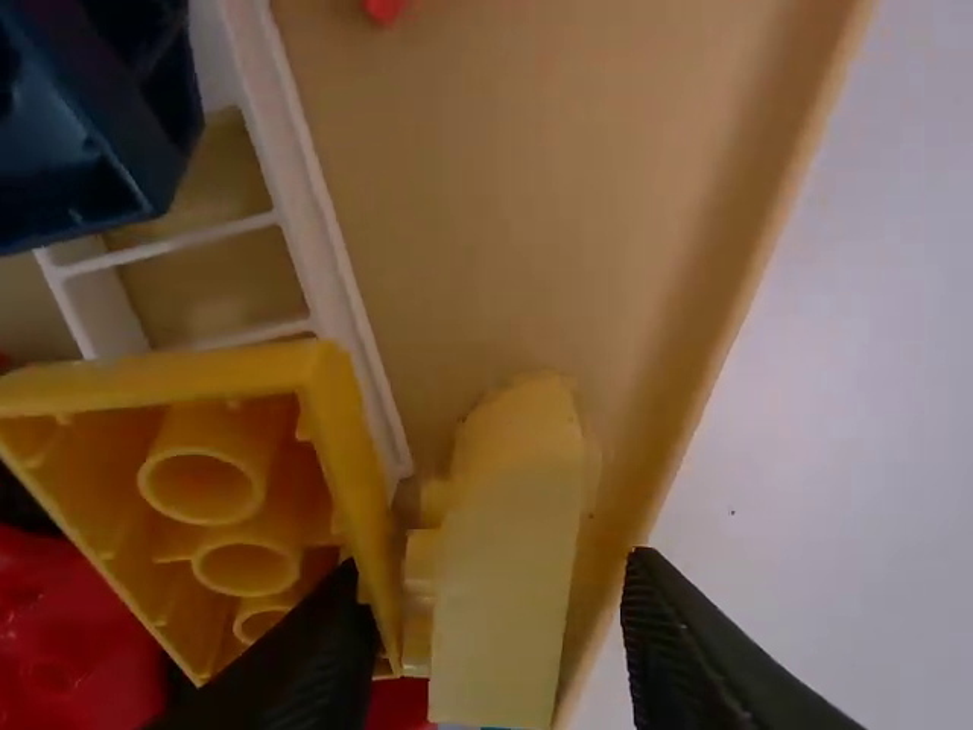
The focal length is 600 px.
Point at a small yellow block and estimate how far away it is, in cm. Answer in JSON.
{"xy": [510, 609], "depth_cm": 8.4}
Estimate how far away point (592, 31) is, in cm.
8.8
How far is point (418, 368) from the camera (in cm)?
10.6
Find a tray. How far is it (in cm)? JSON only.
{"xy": [578, 154], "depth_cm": 9.4}
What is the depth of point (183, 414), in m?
0.069
